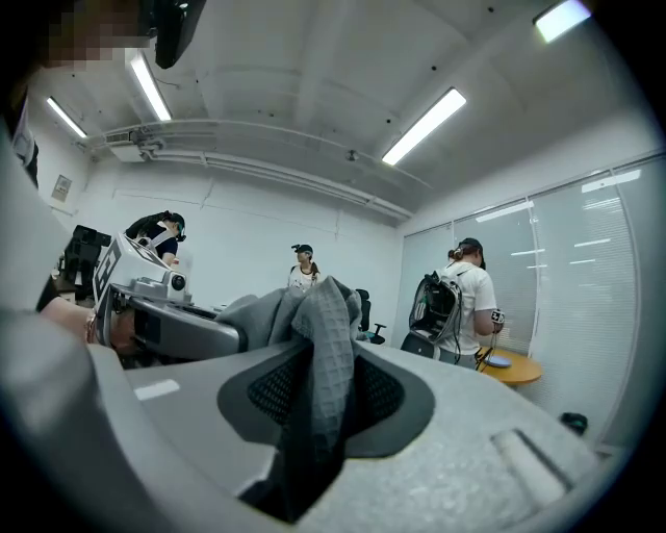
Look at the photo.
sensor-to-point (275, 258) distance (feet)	7.9
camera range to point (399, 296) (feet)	9.0
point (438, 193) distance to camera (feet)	7.1
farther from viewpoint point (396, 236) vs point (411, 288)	point (396, 236)
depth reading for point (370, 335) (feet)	7.6
